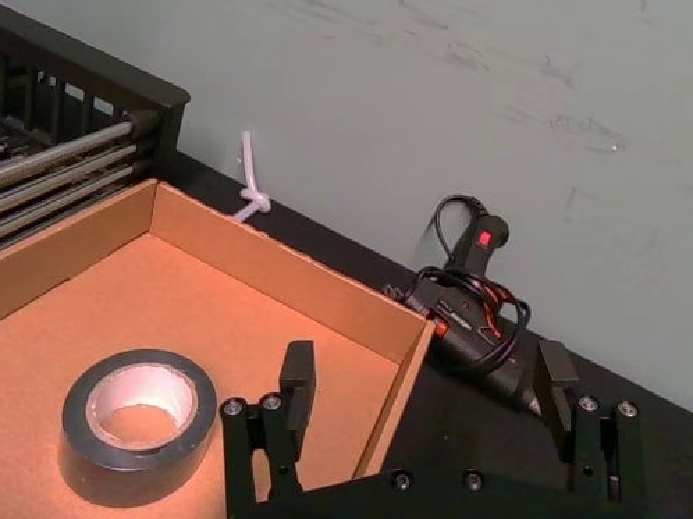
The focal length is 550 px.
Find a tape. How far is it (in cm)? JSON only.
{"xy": [127, 466], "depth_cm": 20.6}
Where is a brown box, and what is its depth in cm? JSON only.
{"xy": [148, 269], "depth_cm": 33.3}
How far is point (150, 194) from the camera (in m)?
0.346
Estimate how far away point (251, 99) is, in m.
0.437
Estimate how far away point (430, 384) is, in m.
0.335
